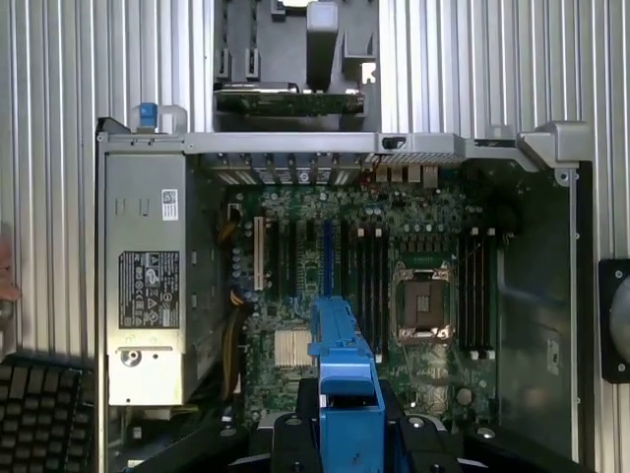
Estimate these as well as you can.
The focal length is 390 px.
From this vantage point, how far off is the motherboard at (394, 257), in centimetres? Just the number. 47.2
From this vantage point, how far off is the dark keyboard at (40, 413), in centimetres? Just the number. 45.1
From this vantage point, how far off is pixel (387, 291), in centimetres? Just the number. 46.9
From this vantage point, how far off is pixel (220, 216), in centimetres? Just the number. 43.1
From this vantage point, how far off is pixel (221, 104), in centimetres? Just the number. 43.2
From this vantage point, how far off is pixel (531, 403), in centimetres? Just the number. 40.2
